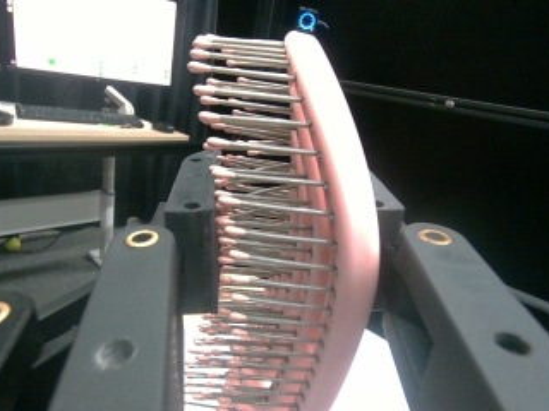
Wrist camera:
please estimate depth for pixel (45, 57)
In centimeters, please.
roughly 131.5 centimeters
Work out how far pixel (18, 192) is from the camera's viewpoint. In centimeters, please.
roughly 157.3 centimeters
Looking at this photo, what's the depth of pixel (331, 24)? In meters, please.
roughly 1.260 meters
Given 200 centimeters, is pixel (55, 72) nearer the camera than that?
yes
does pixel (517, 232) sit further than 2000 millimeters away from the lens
no
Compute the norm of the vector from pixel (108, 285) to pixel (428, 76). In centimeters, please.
roughly 119.0 centimeters
